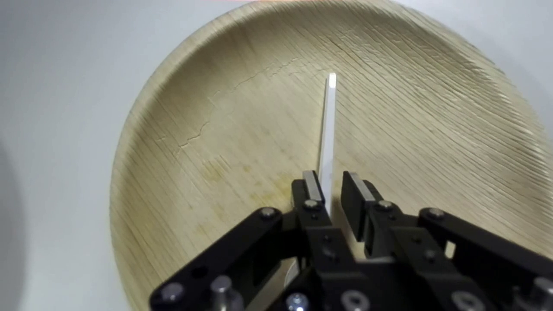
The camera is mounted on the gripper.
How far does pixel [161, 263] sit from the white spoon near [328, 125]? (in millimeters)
about 129 mm
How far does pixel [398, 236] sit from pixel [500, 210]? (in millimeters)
about 119 mm
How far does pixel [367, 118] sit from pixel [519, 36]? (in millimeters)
about 115 mm
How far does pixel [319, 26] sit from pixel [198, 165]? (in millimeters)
about 112 mm
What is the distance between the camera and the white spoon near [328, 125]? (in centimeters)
about 19.7 cm
